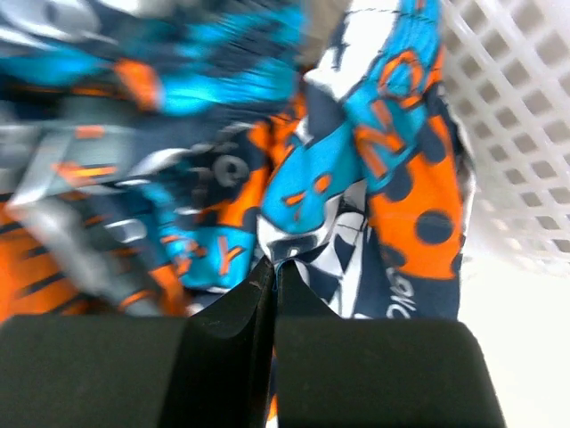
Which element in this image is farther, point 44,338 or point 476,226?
point 476,226

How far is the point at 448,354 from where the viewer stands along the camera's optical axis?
0.032 m

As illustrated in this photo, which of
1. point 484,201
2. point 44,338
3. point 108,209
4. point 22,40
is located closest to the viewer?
point 44,338

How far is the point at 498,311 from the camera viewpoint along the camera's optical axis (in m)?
0.208

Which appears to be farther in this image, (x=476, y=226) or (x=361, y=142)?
(x=476, y=226)

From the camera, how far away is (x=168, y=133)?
0.135m

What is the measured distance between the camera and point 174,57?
0.405 ft

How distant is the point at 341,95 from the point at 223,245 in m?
0.080

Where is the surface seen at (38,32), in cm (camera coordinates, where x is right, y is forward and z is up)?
(-7.9, 11.0, 5.7)

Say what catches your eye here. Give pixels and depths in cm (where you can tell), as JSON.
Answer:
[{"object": "printed cloth", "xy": [338, 160], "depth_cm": 12.8}, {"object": "white mesh basket", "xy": [516, 108]}]

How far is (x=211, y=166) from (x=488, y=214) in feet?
0.507

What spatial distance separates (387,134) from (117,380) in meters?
0.109

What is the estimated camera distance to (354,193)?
138 millimetres

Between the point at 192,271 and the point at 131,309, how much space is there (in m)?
0.033

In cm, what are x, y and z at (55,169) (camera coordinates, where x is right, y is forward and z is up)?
(-9.2, 13.7, 1.7)

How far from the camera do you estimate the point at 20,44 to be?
11.2cm

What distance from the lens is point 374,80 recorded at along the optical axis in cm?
11.3

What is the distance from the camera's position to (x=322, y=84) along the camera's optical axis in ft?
0.395
